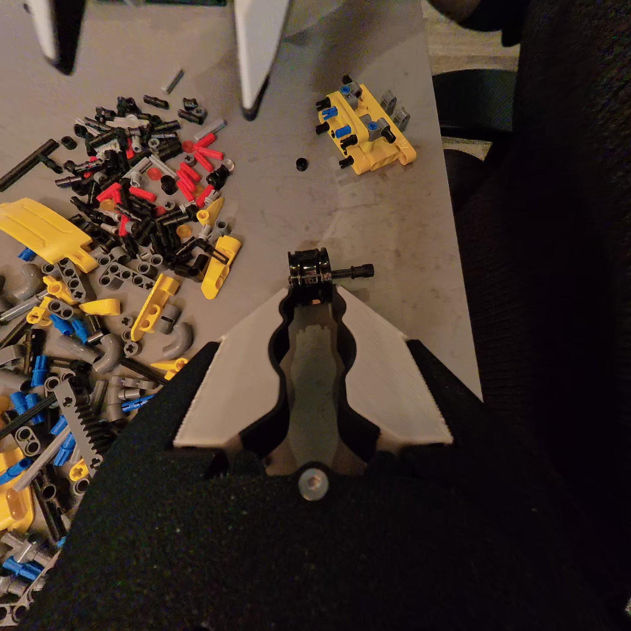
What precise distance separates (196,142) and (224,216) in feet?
0.203

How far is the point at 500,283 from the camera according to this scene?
7.19 inches

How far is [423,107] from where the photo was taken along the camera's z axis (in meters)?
0.196

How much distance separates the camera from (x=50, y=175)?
0.172m

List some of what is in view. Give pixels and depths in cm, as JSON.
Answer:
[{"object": "small black wheel hub", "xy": [309, 273], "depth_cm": 13.7}, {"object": "black pin", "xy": [355, 271], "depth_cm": 14.5}, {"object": "small yellow assembly", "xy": [367, 131], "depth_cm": 16.1}, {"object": "grey table", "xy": [375, 218], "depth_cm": 17.2}]

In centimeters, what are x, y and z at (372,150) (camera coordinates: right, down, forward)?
(3.8, -10.9, 17.6)

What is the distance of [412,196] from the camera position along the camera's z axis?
177mm

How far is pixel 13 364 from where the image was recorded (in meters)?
0.142

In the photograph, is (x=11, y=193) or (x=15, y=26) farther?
(x=15, y=26)

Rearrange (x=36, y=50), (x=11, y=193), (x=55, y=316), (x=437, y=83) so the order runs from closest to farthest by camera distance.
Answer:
(x=55, y=316)
(x=11, y=193)
(x=36, y=50)
(x=437, y=83)

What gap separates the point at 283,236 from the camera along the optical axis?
0.549 ft

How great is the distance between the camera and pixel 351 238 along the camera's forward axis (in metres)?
0.168

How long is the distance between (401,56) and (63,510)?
1.169 ft

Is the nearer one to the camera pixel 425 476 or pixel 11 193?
pixel 425 476

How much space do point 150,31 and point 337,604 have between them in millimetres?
337

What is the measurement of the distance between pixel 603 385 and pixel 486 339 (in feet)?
0.206

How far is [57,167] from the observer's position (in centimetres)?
16.8

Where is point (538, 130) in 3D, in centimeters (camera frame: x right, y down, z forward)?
(13.1, -10.9, 15.6)
